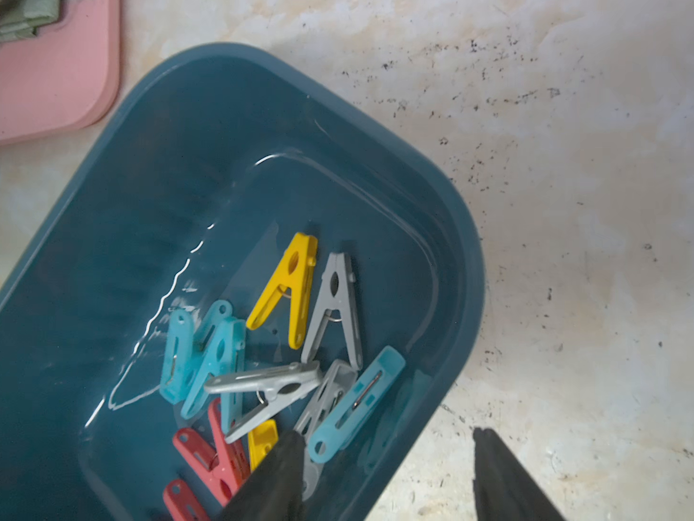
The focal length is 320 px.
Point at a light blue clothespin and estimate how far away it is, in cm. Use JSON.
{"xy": [335, 432], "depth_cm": 15.3}
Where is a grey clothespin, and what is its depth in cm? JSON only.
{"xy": [335, 293], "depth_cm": 16.6}
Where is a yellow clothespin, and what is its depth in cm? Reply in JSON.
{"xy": [294, 270], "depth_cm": 17.4}
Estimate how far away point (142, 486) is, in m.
0.183
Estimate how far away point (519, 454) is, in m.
0.150
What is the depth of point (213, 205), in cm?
18.5
